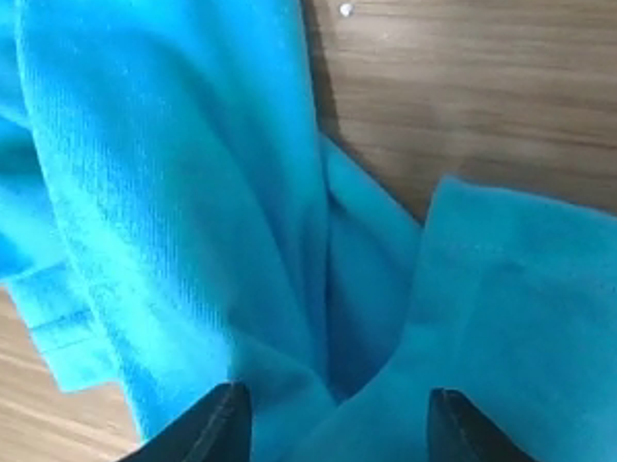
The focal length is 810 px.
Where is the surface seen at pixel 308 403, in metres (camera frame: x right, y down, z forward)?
(0.000, 0.033, 0.151)

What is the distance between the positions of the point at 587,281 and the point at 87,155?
0.089 m

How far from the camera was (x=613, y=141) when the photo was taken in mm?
137

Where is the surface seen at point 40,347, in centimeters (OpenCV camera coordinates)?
(-7.0, 3.1, 21.3)

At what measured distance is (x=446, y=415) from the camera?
4.73 inches

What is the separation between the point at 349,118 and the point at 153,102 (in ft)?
0.127

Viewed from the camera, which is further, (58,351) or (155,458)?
(58,351)

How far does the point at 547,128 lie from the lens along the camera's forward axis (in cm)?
14.2

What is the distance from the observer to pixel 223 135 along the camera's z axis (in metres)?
0.152

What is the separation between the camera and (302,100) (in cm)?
15.4

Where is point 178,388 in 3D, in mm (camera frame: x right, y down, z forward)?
(-24, 30, 151)

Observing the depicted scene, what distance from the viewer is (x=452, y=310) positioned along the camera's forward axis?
0.501ft

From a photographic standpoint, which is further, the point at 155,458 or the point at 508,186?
the point at 508,186

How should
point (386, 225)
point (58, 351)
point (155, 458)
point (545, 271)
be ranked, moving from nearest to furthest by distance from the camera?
1. point (155, 458)
2. point (545, 271)
3. point (386, 225)
4. point (58, 351)

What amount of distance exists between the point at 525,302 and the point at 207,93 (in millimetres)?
69

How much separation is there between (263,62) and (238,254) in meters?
0.035

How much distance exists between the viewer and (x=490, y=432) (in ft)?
0.366

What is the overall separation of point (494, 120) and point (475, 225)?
19 millimetres

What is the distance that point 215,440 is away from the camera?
4.30 inches

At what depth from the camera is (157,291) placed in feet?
0.476

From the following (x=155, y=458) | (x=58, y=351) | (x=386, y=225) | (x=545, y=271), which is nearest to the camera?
(x=155, y=458)

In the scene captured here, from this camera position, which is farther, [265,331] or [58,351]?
[58,351]

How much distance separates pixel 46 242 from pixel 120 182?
0.178 feet
